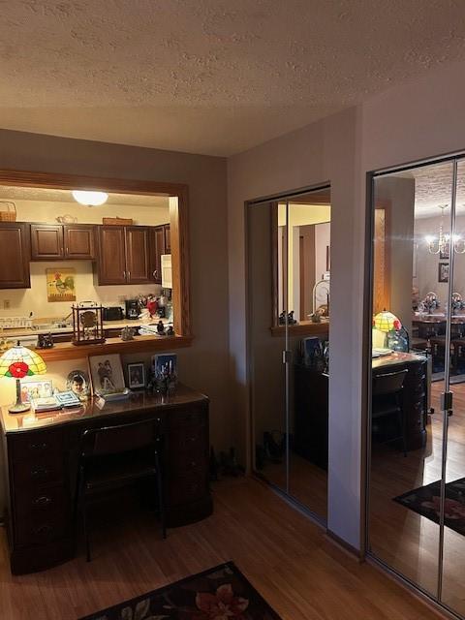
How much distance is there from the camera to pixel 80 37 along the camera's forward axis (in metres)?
1.69

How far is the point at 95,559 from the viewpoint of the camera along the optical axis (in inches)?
107

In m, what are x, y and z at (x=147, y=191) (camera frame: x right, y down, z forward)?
(-0.61, -0.86, 3.34)

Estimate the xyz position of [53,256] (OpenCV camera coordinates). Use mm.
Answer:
(-2171, -653, 5598)

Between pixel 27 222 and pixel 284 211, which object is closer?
pixel 284 211

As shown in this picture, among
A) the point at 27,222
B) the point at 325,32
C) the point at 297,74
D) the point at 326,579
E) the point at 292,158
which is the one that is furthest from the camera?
the point at 27,222

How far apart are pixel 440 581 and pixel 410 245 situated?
1.68 metres

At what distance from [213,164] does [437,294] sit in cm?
210

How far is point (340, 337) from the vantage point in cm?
269

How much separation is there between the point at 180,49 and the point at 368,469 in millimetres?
2311

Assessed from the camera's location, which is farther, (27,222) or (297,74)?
(27,222)

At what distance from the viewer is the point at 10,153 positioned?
9.38 feet

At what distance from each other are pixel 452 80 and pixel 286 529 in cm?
268

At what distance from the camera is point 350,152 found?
8.35ft

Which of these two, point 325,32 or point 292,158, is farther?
point 292,158

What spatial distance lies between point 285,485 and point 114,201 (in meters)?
4.25

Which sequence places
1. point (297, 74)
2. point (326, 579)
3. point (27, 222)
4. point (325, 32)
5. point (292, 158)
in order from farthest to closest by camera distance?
point (27, 222)
point (292, 158)
point (326, 579)
point (297, 74)
point (325, 32)

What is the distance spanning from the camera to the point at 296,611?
228 cm

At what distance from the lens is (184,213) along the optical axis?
350 centimetres

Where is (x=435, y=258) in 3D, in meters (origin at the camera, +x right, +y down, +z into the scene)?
(0.97, -0.25, 2.21)

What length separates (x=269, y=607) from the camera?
2.30 metres

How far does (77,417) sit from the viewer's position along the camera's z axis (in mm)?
2727

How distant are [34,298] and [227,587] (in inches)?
177
